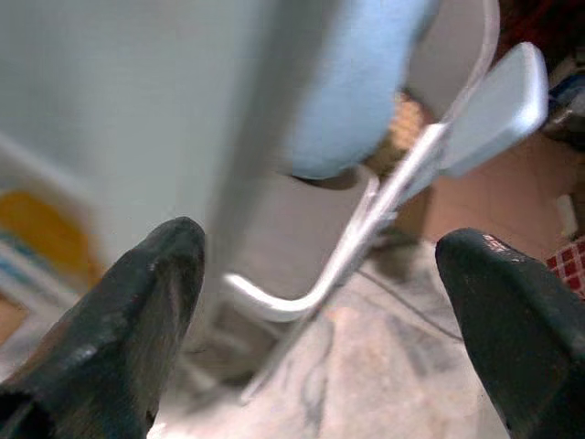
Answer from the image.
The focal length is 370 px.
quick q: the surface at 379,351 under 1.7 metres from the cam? Yes.
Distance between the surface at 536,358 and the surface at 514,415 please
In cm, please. ~1.5 centimetres
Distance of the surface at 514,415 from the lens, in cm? Around 7.1 centimetres.
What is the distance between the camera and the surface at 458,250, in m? The depth is 0.092 metres.
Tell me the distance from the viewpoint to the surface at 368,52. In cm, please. It's roughly 48.7 centimetres from the lens.
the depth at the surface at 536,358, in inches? Its depth is about 2.5 inches.
